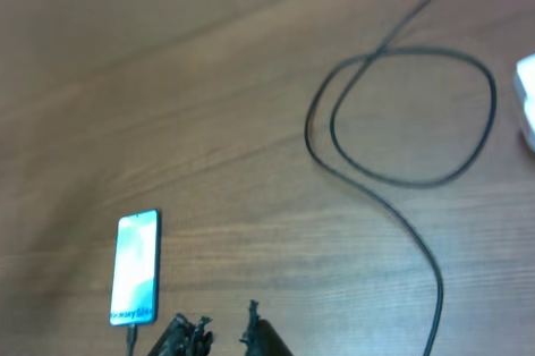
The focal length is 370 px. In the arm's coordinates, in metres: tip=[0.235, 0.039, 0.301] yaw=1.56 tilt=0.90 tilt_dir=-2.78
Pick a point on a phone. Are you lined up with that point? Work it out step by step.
Phone: pixel (134, 293)
Spot straight below the gripper: (363, 349)
Error right in the image ≈ -0.287 m
Error up in the image ≈ 0.071 m
Image right, in the arm's axes = (cos(yaw), sin(yaw)) = (cos(1.56), sin(1.56)) = (0.011, 1.000)
Image up, in the arm's axes = (-sin(yaw), cos(yaw)) = (-1.000, 0.011)
Move = error right × image right + error up × image up = -0.287 × (0.011, 1.000) + 0.071 × (-1.000, 0.011) = (-0.074, -0.286) m
Target = tip + move = (0.235, 0.039) + (-0.074, -0.286) = (0.161, -0.247) m
Distance to move = √((-0.074)² + (-0.286)²) = 0.295 m
Lined up (within 0.02 m)? 0.295 ≥ 0.02, so no
